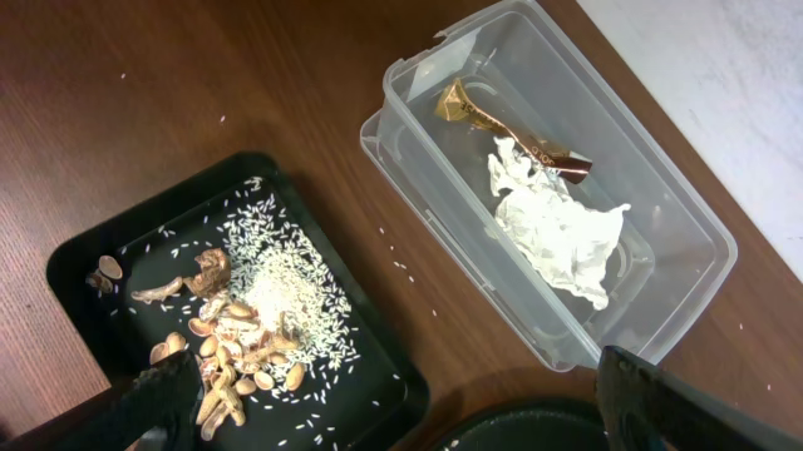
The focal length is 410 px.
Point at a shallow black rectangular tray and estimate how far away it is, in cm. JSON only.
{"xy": [121, 336], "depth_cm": 32.6}
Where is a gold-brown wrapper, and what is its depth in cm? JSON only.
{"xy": [456, 108], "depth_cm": 42.5}
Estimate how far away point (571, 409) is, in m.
0.394
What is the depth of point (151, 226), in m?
0.344
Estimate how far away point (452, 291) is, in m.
0.401
